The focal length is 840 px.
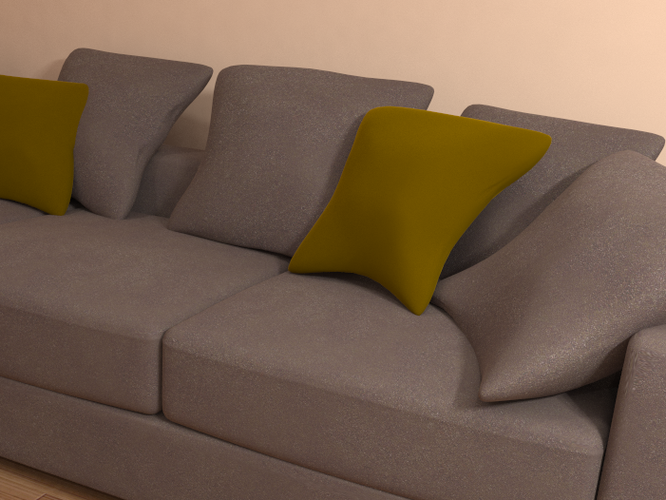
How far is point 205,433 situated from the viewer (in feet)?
6.59

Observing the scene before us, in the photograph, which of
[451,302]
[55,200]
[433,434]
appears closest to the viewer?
[433,434]

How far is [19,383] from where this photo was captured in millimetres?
2214

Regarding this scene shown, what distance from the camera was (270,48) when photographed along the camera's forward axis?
3.31 meters

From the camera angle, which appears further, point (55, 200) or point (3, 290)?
point (55, 200)

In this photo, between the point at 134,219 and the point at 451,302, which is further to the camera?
the point at 134,219

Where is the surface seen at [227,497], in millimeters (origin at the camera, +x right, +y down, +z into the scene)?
(-253, 594, 1996)

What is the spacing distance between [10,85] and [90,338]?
1464mm

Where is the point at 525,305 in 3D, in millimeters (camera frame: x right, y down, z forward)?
(397, 115, 1734)

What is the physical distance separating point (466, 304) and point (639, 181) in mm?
476

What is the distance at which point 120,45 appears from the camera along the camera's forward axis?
3.59m

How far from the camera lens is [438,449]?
1722 mm

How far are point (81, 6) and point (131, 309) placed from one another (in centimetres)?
204

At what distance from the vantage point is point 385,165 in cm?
224

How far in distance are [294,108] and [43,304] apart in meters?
0.99

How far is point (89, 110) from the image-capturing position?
3.06 metres

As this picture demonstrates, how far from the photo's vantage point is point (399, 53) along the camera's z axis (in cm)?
310

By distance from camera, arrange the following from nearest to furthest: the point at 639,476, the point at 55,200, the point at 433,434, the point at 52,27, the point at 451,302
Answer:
the point at 639,476, the point at 433,434, the point at 451,302, the point at 55,200, the point at 52,27

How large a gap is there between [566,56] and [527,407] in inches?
61.3

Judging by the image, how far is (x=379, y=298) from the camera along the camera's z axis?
7.28ft

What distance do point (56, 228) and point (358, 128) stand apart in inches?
40.3

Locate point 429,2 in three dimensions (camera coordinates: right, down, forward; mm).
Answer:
(341, -869, 3013)

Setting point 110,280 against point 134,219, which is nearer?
point 110,280
